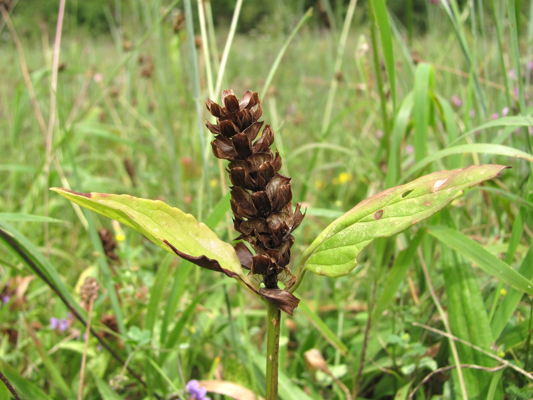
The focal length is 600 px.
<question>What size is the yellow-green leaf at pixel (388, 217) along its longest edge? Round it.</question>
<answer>4 cm</answer>
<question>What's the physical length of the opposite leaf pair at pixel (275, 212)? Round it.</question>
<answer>8 cm</answer>
